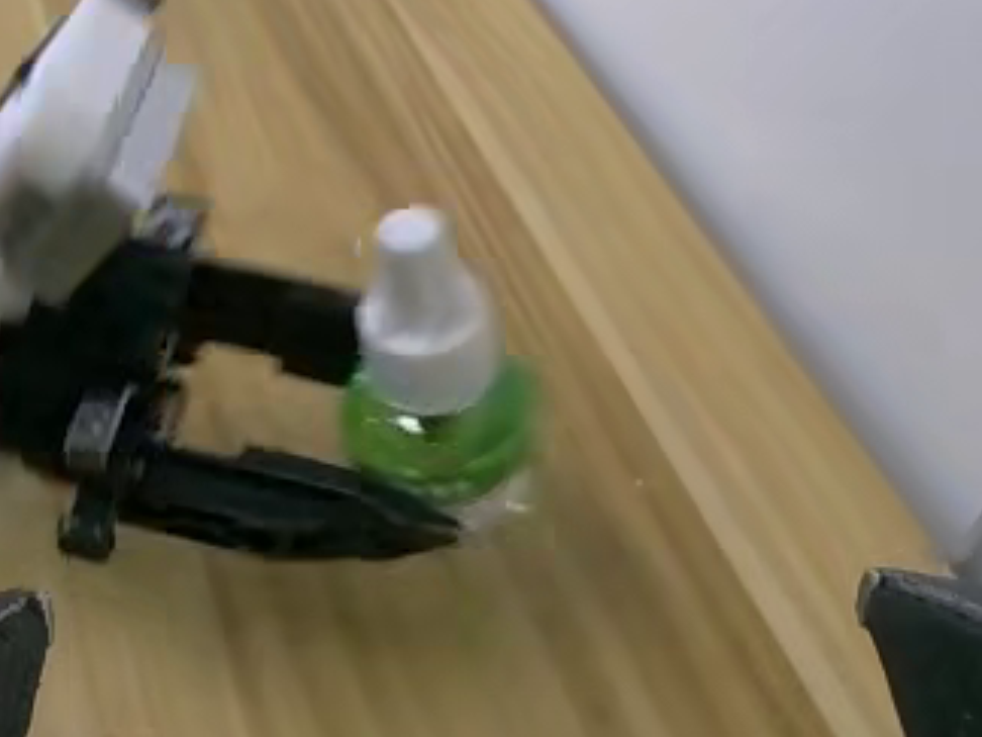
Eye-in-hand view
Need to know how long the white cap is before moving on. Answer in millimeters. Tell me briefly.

Based on the photo, the length of the white cap is estimated at 45 mm.

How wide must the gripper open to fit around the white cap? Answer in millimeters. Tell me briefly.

In reality, the white cap is 28 mm wide.

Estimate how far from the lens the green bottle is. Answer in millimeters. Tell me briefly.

Along the camera's viewing axis, the green bottle is 251 mm out.

